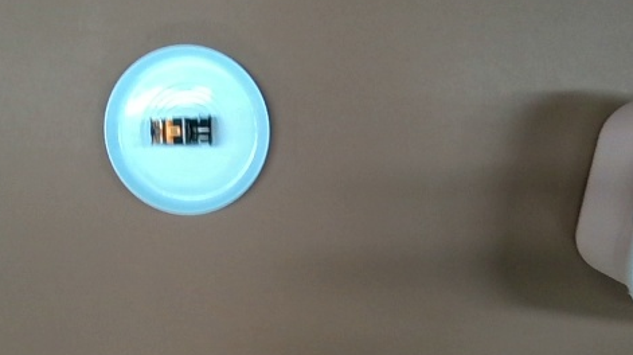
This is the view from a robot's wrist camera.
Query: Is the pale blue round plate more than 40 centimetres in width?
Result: no
